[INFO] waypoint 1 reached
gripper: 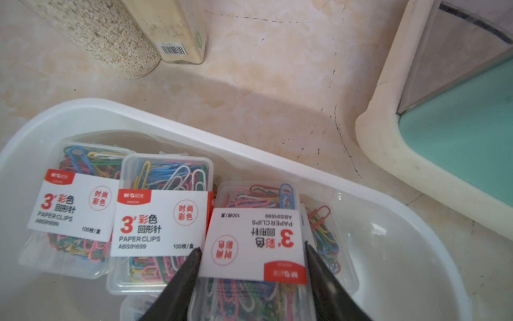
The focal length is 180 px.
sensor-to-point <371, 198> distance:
9 cm
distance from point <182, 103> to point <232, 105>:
5 cm
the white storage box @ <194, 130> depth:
10 cm
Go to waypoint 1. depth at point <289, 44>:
18 cm
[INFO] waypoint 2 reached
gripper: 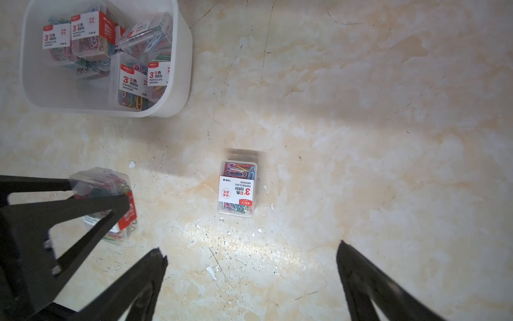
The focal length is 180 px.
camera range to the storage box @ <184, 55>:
24 cm
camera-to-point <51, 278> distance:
12 cm
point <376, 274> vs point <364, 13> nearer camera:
point <376, 274>
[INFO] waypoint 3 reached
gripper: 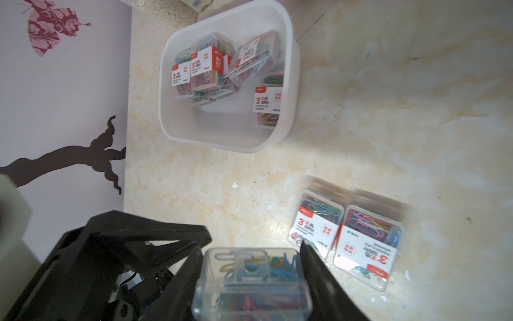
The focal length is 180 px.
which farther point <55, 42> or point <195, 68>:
point <55, 42>
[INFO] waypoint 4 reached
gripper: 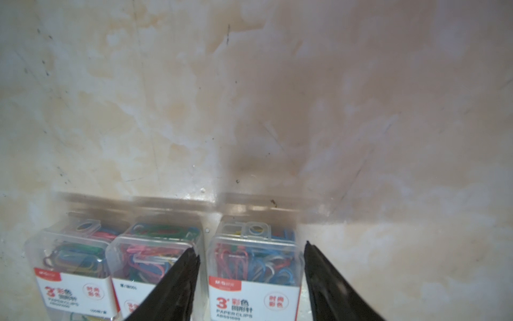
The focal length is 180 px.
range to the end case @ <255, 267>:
10 cm
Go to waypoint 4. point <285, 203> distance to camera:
11 cm
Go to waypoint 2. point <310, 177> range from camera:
25 cm
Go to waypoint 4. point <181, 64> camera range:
9 cm
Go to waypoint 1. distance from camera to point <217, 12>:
19 cm
